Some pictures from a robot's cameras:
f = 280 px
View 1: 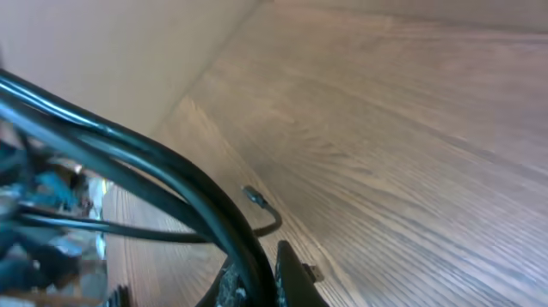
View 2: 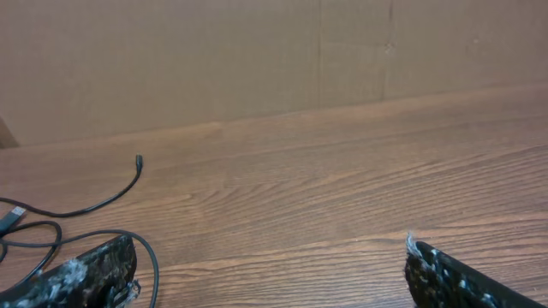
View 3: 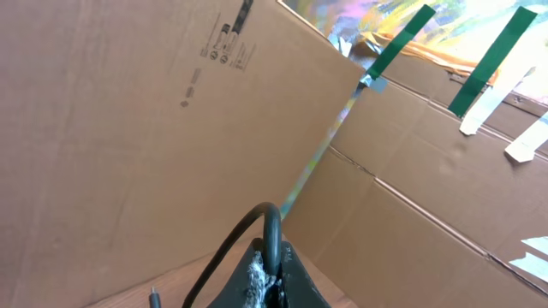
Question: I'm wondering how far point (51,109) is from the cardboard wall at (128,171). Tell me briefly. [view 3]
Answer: Just about 6.8 inches.

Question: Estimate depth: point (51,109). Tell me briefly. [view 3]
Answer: 14.0 inches or so.

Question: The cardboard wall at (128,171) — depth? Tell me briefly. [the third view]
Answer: I'd estimate 19.9 inches.

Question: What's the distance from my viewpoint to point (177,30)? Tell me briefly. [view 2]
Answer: Close to 20.7 inches.

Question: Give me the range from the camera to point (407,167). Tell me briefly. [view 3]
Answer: The depth is 36.8 inches.

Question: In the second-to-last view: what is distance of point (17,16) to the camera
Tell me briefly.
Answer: Around 19.3 inches.

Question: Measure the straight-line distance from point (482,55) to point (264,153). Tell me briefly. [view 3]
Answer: I get 27.5 inches.

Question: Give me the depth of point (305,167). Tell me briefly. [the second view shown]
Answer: I'd say 16.9 inches.

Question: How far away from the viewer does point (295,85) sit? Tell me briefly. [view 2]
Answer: The camera is 23.6 inches from point (295,85).

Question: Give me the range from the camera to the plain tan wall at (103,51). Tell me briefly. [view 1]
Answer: 28.2 inches from the camera.

